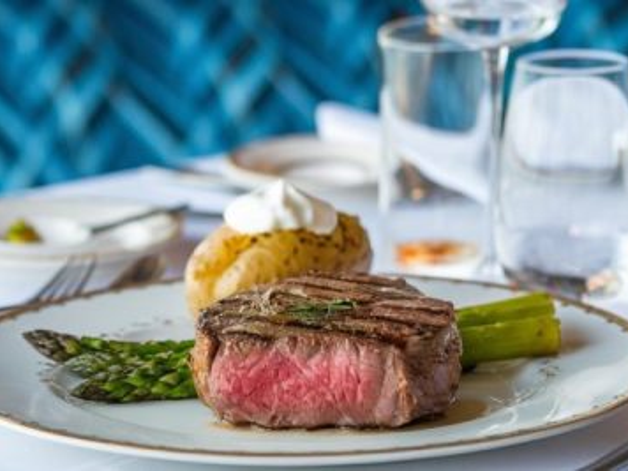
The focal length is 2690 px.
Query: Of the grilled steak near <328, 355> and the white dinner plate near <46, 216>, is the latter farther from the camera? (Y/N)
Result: Y.
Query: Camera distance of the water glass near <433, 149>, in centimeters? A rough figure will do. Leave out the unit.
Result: 140
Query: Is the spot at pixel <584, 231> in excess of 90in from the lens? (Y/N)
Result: N.
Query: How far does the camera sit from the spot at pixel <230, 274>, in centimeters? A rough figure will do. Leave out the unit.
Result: 121
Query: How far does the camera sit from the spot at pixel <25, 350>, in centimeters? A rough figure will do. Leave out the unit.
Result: 116
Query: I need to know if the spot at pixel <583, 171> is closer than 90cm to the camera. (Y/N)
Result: N.
